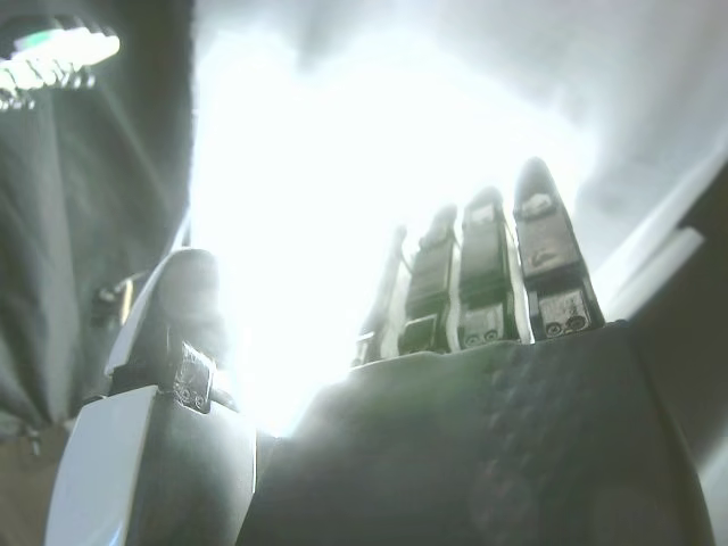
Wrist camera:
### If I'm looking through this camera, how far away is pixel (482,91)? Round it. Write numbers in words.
Thirty-seven centimetres.

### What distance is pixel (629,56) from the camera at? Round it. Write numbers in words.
Thirty-two centimetres.

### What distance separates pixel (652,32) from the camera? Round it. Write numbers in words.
Thirty-one centimetres.

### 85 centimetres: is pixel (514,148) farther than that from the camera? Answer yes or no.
No.

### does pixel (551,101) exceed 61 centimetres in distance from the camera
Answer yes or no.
No.

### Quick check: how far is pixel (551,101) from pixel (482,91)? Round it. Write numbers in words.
Seven centimetres.

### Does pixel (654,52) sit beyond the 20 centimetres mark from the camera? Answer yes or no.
Yes.

